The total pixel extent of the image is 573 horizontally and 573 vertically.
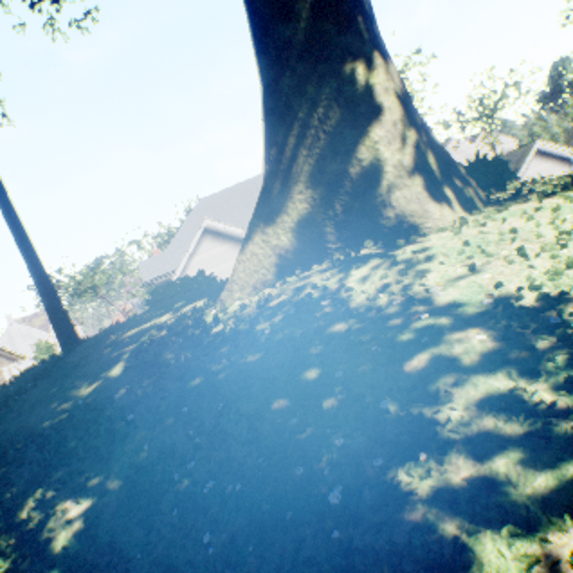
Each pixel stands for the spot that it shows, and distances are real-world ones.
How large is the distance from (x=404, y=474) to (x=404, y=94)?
6.32 metres

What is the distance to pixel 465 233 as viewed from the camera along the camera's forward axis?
26.3 ft

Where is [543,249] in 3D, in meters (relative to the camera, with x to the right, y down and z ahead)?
(2.75, -0.40, 6.63)

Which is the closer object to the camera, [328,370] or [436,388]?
[436,388]

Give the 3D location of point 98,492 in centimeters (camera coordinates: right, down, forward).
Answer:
(-213, 233, 628)

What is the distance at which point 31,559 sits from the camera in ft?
18.9

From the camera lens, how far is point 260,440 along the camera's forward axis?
574 cm

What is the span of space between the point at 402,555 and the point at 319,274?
4707 millimetres

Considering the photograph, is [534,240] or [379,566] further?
[534,240]

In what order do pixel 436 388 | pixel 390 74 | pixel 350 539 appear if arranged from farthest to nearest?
pixel 390 74 → pixel 436 388 → pixel 350 539

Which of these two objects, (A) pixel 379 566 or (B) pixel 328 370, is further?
(B) pixel 328 370

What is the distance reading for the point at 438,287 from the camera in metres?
6.55

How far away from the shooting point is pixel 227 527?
499cm

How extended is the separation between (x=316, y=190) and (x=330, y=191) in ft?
0.71

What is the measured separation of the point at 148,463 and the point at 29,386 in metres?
6.21

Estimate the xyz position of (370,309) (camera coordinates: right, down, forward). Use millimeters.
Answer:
(928, 260, 6734)

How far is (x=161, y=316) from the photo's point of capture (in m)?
10.8

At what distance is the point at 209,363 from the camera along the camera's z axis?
7351 mm

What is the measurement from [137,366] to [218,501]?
12.3 ft

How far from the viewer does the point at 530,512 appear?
387cm

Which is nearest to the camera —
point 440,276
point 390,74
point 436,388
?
point 436,388

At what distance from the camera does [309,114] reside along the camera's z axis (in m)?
8.63

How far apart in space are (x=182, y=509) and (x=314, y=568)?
172 cm
